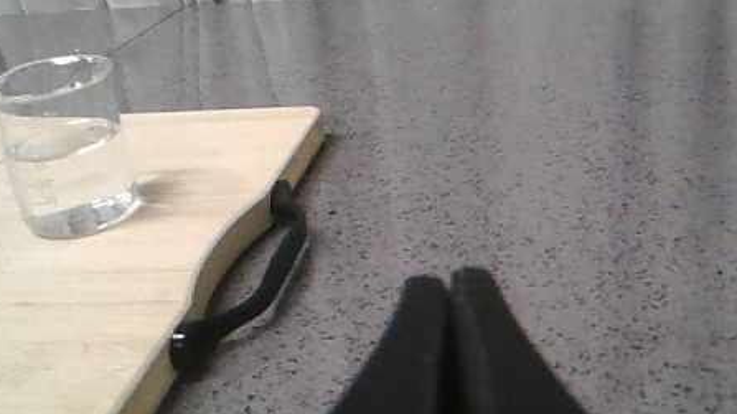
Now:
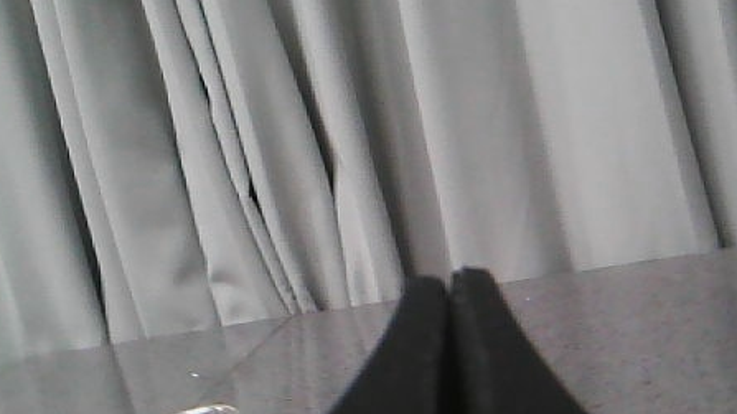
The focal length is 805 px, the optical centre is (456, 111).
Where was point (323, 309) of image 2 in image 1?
[221, 1]
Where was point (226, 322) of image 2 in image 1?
[113, 4]
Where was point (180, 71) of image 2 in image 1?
out of view
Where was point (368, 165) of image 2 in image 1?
out of view
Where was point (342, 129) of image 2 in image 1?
out of view
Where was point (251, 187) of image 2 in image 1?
out of view
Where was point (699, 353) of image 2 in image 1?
[600, 66]
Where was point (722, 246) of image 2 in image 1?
out of view
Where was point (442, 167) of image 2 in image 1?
out of view
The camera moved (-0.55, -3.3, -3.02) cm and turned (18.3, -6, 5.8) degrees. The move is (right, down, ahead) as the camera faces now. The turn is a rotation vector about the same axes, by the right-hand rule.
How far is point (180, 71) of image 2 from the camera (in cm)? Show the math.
Match in image 1: out of view, so can't triangulate
Depth by eye: about 79.3 cm
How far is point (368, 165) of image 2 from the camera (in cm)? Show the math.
Match in image 1: out of view, so can't triangulate
Depth by eye: about 78.4 cm
